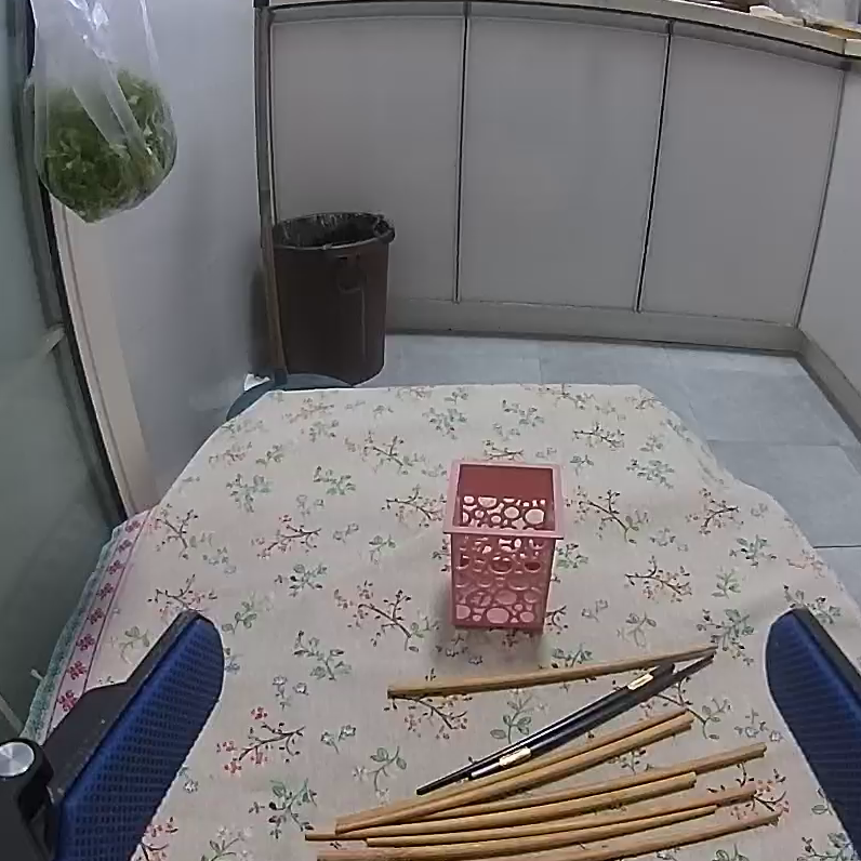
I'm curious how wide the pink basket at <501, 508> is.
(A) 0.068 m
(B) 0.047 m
(A) 0.068 m
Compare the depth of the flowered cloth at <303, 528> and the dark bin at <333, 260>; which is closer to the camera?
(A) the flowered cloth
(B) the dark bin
(A) the flowered cloth
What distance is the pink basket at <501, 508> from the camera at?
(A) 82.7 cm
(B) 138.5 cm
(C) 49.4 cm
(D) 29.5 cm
(C) 49.4 cm
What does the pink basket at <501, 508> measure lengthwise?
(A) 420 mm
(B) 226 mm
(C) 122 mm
(C) 122 mm
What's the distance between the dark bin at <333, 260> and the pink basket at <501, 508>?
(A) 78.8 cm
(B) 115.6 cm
(A) 78.8 cm
